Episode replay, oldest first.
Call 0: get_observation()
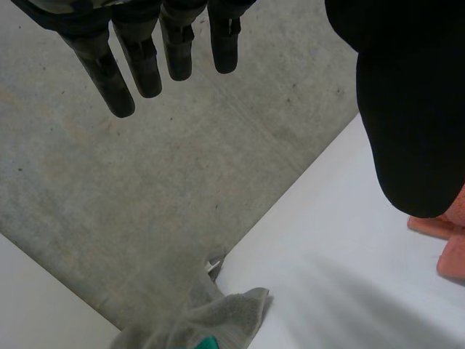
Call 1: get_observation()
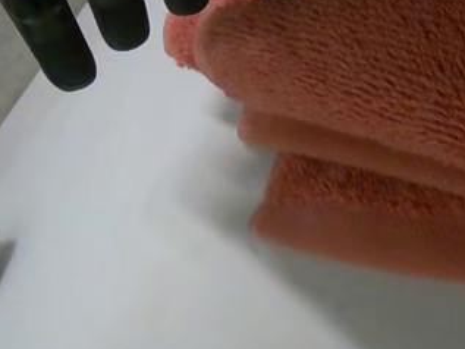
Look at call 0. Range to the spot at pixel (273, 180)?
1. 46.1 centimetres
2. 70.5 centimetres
2
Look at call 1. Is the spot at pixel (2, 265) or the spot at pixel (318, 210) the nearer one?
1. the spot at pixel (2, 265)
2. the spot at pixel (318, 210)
2
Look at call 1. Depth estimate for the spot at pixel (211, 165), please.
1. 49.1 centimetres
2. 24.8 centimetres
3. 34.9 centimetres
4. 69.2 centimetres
2
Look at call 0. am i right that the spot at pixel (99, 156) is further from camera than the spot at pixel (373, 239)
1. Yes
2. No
1
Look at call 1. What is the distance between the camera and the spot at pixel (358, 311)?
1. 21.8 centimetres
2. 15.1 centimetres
2
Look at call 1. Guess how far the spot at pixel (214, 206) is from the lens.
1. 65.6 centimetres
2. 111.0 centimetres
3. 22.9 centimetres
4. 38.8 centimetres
3
